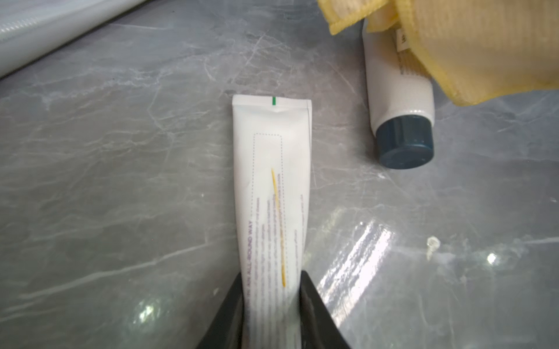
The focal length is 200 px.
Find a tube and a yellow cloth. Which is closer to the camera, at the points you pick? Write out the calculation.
Tube: at (272, 121), depth ≈ 11.9 cm
Yellow cloth: at (486, 45), depth ≈ 9.2 cm
Compare the depths: 9.2 < 11.9
Closer: yellow cloth
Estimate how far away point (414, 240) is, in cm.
11.7
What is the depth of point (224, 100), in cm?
13.0
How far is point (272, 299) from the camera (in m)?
0.09
